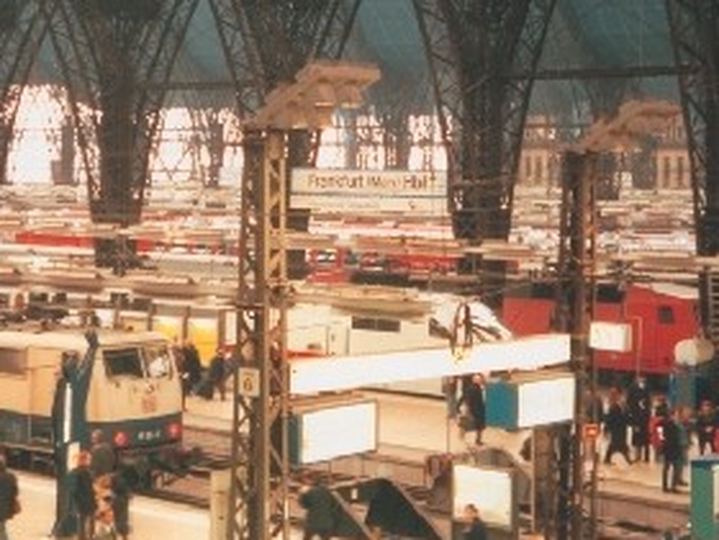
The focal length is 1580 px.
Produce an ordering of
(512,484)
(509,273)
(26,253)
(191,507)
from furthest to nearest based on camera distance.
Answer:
(26,253) → (509,273) → (191,507) → (512,484)

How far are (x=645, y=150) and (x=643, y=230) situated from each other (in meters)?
31.0

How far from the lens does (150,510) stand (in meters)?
22.6

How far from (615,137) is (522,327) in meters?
14.7

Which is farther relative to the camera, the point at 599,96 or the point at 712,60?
the point at 599,96

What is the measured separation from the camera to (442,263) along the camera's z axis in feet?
126

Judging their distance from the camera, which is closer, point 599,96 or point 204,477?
point 204,477

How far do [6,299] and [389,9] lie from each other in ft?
105

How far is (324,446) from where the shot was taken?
16048 mm

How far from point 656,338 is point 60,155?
5099 centimetres

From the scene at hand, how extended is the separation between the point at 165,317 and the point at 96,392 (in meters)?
9.98

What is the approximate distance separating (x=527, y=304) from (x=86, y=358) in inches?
520

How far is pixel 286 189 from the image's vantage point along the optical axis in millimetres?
16448

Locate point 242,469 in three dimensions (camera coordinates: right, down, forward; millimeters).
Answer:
(-1164, 1970, 15846)

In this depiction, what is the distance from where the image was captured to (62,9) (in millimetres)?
38571

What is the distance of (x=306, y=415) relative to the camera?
51.8 ft

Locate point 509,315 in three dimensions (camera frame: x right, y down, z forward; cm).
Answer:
(313, 92, 3371)

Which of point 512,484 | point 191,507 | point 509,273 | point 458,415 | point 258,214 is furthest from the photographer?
point 509,273

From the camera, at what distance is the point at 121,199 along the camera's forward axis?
1582 inches

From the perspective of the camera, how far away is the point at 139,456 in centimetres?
2488

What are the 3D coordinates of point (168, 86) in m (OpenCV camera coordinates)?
(-4.77, -4.57, 39.09)

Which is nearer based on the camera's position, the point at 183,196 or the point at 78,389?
the point at 78,389

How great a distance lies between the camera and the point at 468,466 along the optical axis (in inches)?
751
